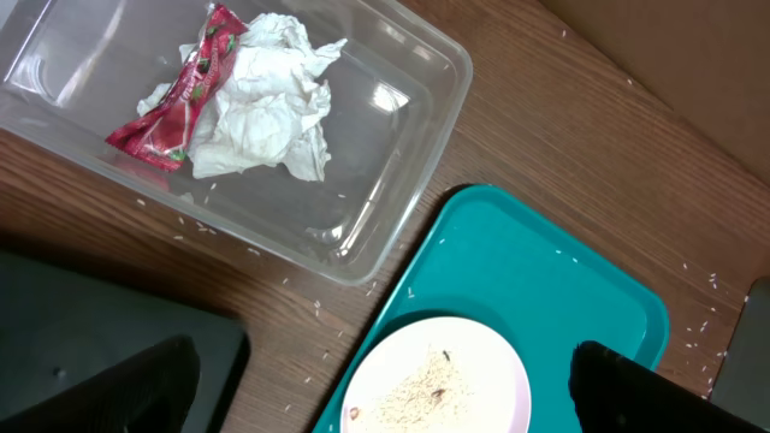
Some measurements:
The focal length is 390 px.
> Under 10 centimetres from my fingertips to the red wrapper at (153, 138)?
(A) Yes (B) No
(B) No
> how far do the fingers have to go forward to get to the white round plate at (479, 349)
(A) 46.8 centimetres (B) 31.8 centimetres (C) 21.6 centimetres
(C) 21.6 centimetres
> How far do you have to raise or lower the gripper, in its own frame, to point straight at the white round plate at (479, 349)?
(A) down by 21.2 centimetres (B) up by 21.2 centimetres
(A) down by 21.2 centimetres
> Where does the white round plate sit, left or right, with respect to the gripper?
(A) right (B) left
(A) right
